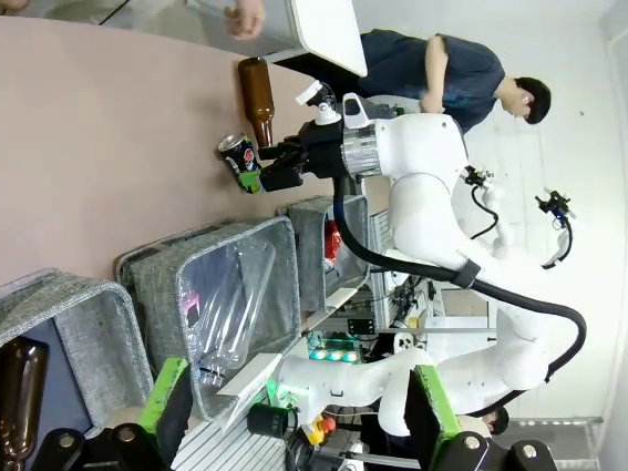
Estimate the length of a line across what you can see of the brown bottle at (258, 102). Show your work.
Physical size ~ 5.3 cm
Edge pixels: (244, 104), (273, 100)
Size in the image = sqrt((273 - 244)**2 + (104 - 100)**2) = 29 px
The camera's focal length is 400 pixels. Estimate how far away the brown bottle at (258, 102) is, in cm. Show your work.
Depth = focal length * physical size / size in the image = 400 * 5.3 / 29 = 73.1 cm
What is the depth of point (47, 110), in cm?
38.3
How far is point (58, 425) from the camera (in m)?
0.385
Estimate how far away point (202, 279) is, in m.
0.605
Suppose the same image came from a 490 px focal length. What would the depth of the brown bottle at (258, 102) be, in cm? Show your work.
Depth = focal length * physical size / size in the image = 490 * 5.3 / 29 = 89.6 cm
